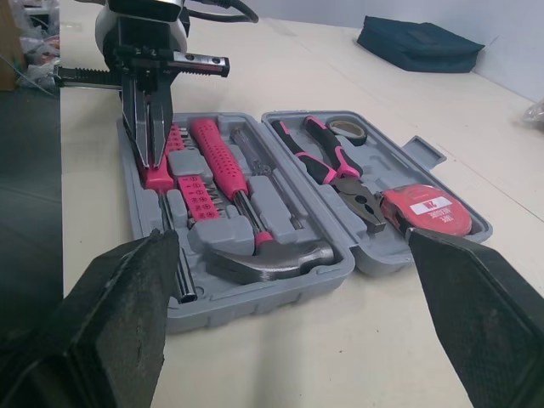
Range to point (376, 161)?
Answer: 31.3 centimetres
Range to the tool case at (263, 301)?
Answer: 17.1 centimetres
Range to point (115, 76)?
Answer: 24.7 centimetres
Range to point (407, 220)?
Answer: 23.8 centimetres
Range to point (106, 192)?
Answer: 22.8 centimetres
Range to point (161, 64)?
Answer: 23.2 centimetres
